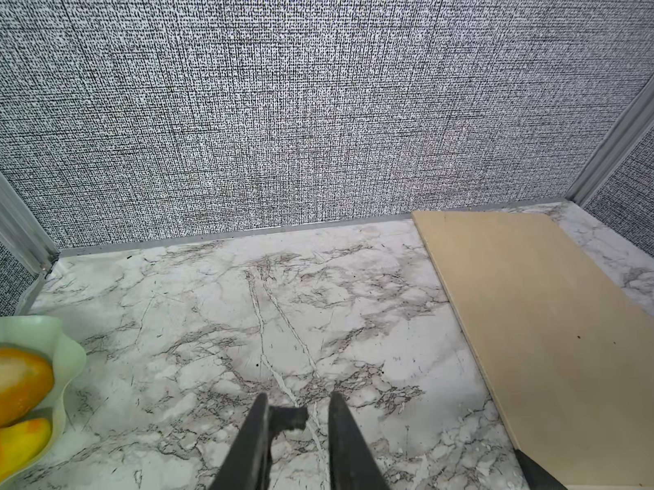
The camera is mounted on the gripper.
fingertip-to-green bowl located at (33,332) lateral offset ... Left: 32 centimetres.
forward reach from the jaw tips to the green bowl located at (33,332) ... 19 centimetres.
